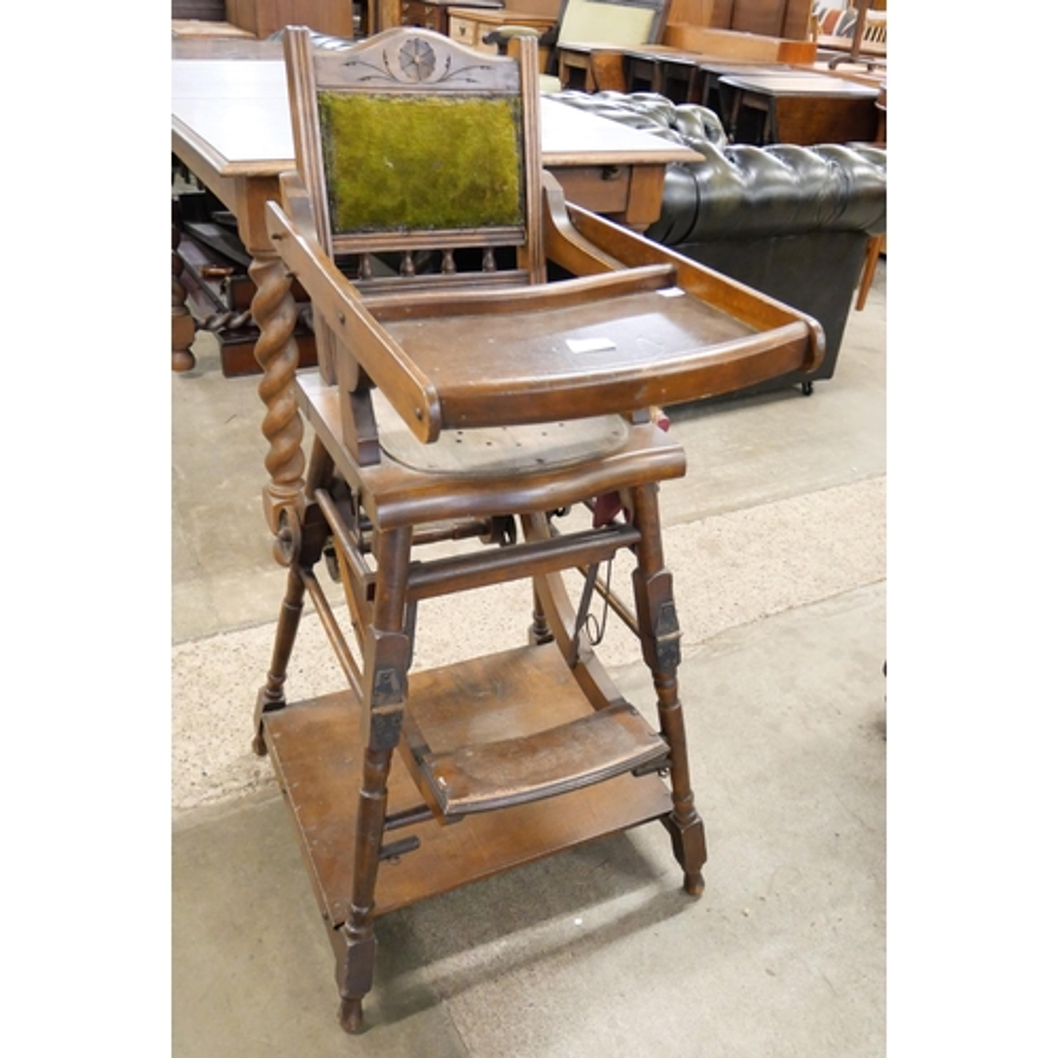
- closer to camera: the dark leather sofa seen at x=762, y=210 or the turned leg seen at x=375, y=767?
- the turned leg
- What's the overall length of the turned leg seen at x=375, y=767, in metres?
- 0.52 metres
- camera to the table top seen at x=265, y=134 distance pls
Measure in metres.
- 2.15 metres
